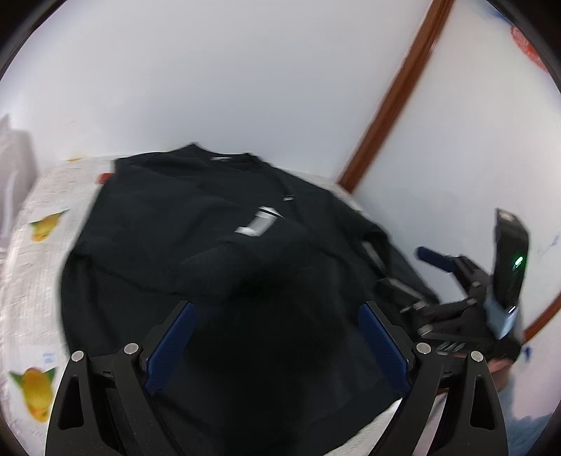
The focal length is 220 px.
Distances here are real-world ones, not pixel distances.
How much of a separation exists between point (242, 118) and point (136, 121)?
252 millimetres

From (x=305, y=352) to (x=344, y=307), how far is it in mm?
105

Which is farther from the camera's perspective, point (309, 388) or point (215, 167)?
point (215, 167)

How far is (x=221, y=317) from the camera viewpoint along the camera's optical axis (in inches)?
8.49

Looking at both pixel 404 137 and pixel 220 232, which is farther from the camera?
pixel 404 137

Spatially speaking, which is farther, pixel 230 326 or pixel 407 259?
pixel 407 259

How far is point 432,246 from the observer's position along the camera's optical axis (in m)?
0.546

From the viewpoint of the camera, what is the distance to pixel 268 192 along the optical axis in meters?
0.465

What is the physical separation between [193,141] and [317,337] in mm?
476

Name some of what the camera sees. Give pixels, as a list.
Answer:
- table (32, 224)

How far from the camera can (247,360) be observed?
0.633ft

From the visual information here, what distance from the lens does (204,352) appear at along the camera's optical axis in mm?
182

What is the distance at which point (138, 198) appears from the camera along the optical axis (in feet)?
0.907

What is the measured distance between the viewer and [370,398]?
8.11 inches

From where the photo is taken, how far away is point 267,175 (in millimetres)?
518

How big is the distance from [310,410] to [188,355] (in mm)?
138

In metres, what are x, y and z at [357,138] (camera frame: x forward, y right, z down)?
(0.656, 0.283, -0.359)

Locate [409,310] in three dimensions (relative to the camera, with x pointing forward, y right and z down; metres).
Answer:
(0.143, 0.106, 0.055)
